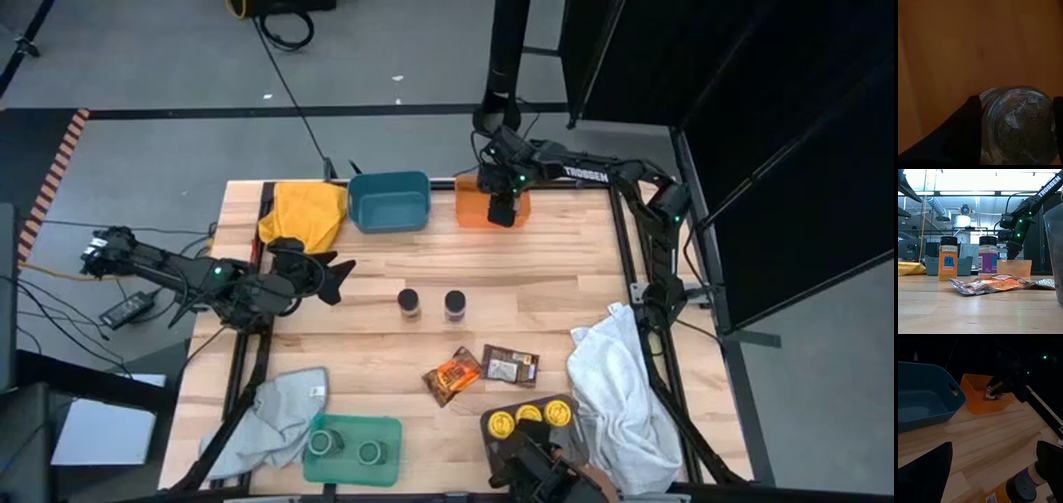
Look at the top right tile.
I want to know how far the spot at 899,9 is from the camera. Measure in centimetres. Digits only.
15.4
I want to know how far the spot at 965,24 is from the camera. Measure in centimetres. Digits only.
15.7
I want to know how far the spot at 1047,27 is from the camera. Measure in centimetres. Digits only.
15.9
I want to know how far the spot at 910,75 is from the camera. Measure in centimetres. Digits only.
15.7
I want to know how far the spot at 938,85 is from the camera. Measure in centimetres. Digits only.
15.8
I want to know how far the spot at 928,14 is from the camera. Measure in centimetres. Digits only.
15.5
